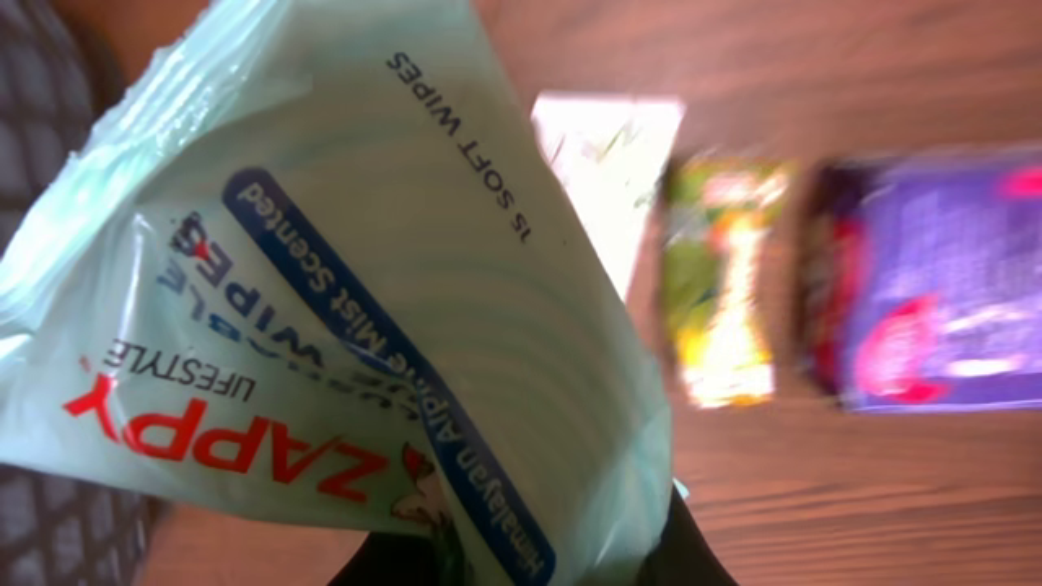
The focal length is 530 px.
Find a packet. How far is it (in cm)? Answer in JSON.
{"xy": [725, 192], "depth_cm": 25.5}
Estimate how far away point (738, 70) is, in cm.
28.9
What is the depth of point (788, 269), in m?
0.312
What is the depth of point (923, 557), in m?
0.354
